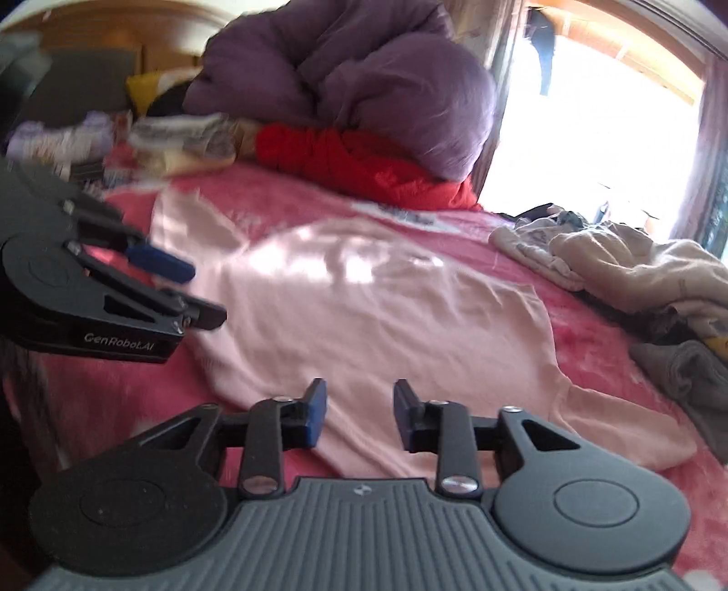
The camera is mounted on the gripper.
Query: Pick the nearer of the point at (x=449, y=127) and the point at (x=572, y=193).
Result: The point at (x=449, y=127).
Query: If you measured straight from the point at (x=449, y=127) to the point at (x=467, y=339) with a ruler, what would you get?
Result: About 567 millimeters.
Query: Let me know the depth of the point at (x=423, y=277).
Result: About 376 millimeters.
